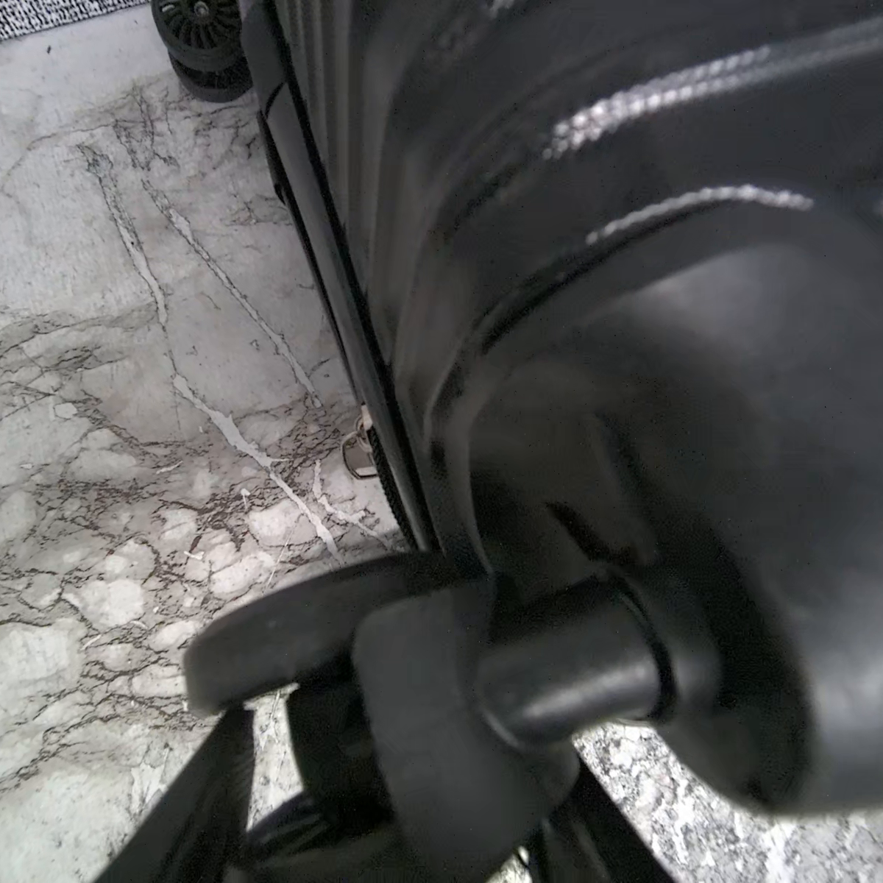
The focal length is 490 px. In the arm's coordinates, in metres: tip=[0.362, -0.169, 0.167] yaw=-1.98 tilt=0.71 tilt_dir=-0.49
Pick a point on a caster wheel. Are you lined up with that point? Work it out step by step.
Caster wheel: pixel (449, 689)
Spot straight below the gripper: (350, 631)
Offset right in the picture ≈ 0.006 m
Offset up in the picture ≈ 0.014 m (as if seen from straight overhead; perspective puts the point's pixel below the landing spot)
Picture right, in the arm's axes = (cos(yaw), sin(yaw)) = (cos(-1.98), sin(-1.98)) = (-0.398, -0.917)
Picture up, in the arm's axes = (-sin(yaw), cos(yaw)) = (0.917, -0.398)
Move = offset right × picture right + offset up × picture up = 0.006 × (-0.398, -0.917) + 0.014 × (0.917, -0.398) = (0.010, -0.011) m
Target = tip + move = (0.362, -0.169) + (0.010, -0.011) = (0.372, -0.180) m
Distance to move = √(0.010² + (-0.011)²) = 0.015 m
Lined up (within 0.02 m)? 0.015 < 0.02, so yes
